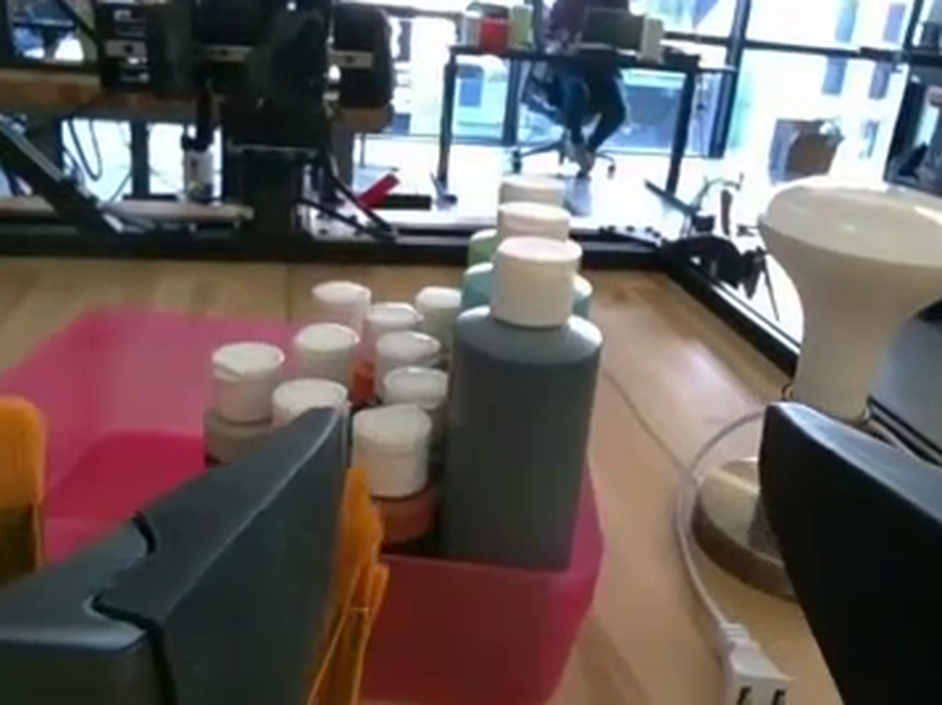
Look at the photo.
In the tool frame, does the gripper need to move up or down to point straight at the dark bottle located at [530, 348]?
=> down
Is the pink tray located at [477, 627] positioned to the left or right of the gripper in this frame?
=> left
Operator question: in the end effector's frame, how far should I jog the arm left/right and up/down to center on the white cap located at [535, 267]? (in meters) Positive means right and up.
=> (0.002, -0.025)
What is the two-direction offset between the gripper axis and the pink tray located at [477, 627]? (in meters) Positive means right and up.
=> (-0.016, -0.144)
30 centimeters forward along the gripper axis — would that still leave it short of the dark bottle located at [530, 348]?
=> no
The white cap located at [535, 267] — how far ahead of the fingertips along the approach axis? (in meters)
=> 0.154
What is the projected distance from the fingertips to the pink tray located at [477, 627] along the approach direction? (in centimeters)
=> 13.3
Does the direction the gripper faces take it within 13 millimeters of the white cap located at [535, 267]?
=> no
